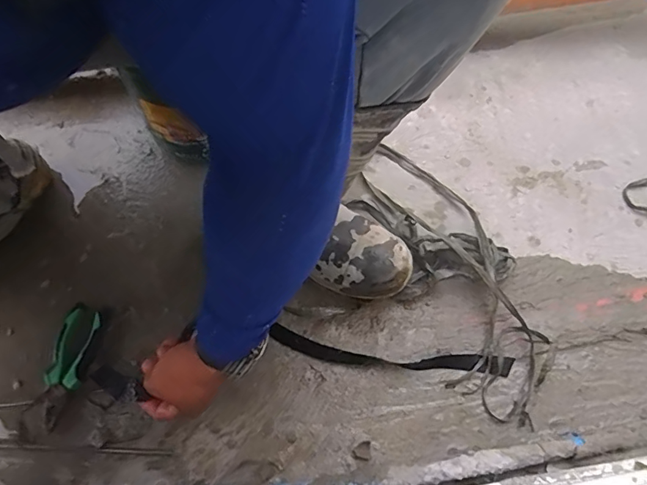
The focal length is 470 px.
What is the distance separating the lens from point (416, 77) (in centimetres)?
37.3

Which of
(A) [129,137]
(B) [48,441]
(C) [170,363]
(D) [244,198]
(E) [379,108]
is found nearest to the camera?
(D) [244,198]

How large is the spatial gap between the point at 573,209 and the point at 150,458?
0.695 meters

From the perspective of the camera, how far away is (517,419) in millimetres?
592

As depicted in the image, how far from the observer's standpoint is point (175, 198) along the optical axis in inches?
28.85

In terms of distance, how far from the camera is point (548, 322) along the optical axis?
63.3 centimetres

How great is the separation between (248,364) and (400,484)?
225mm

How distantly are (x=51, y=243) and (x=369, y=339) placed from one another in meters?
0.481

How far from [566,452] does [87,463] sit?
57.1 centimetres

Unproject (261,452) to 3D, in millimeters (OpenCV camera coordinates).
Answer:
(-75, 256, 581)

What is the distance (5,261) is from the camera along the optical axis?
0.687m

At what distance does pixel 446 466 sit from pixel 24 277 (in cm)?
61.6

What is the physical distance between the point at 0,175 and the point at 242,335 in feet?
1.422

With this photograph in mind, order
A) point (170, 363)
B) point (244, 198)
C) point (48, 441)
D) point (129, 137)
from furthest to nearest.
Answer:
1. point (129, 137)
2. point (48, 441)
3. point (170, 363)
4. point (244, 198)

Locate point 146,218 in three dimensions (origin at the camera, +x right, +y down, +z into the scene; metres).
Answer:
(-0.265, -0.036, 0.716)

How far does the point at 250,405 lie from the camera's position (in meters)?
0.601

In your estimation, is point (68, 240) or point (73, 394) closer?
point (73, 394)

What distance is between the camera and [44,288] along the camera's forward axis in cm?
67.4

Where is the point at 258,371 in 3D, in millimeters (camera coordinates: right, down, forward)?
(-84, 169, 620)

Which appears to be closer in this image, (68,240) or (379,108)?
(379,108)

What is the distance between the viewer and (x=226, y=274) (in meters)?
0.390

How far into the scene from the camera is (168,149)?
725 millimetres

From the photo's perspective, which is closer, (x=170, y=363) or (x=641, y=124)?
(x=170, y=363)
